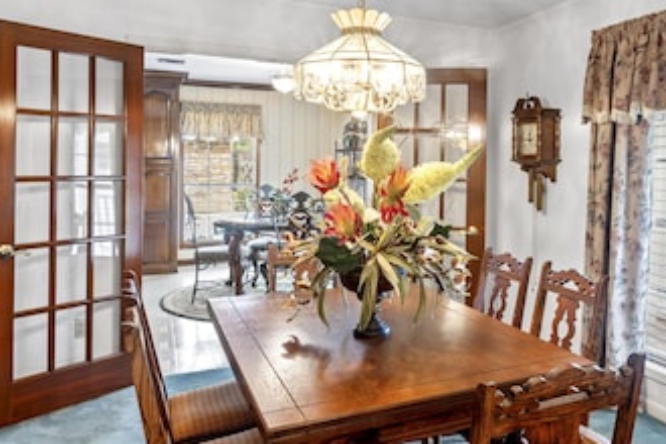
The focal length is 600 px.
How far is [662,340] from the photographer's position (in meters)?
3.20

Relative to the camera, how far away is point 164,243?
26.2 feet

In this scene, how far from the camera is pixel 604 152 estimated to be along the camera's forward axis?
3252mm

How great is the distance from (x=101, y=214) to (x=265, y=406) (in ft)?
8.21

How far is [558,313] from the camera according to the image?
2.48 m

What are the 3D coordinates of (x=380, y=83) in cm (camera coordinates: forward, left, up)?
(231, -19, 55)

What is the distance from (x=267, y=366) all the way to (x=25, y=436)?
6.66ft

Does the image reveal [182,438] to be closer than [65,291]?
Yes

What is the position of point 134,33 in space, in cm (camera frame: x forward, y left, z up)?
(387, 120, 118)

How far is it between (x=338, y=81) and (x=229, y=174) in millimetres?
6746

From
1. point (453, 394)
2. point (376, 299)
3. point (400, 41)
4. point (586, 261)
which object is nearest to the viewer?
point (453, 394)

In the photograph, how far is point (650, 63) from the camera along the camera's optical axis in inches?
115

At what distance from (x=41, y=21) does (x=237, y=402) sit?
2556 millimetres

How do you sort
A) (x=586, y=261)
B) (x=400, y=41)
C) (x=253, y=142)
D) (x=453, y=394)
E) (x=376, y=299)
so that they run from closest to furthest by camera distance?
1. (x=453, y=394)
2. (x=376, y=299)
3. (x=586, y=261)
4. (x=400, y=41)
5. (x=253, y=142)

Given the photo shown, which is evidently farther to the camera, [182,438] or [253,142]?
[253,142]

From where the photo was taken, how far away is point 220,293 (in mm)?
6754

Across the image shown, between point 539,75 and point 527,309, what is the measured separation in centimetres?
169

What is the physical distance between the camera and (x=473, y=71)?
423cm

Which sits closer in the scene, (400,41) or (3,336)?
(3,336)

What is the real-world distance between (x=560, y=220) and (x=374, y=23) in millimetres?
2214

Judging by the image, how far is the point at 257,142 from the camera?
8901 mm

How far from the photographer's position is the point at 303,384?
1.86 metres

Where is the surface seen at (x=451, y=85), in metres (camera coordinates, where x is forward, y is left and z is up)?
(4.34, -0.90, 1.03)
